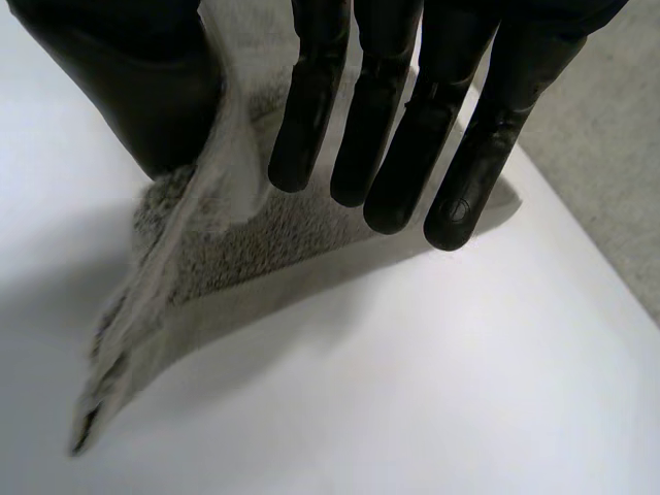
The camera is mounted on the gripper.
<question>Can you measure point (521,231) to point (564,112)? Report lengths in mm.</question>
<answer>207 mm</answer>
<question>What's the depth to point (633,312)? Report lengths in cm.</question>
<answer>51.2 cm</answer>
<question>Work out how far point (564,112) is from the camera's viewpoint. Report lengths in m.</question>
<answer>0.534 m</answer>
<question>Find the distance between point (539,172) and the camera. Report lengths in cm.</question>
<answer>56.9 cm</answer>
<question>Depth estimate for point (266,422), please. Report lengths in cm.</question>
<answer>18.2 cm</answer>
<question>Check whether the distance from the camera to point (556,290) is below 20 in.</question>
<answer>yes</answer>
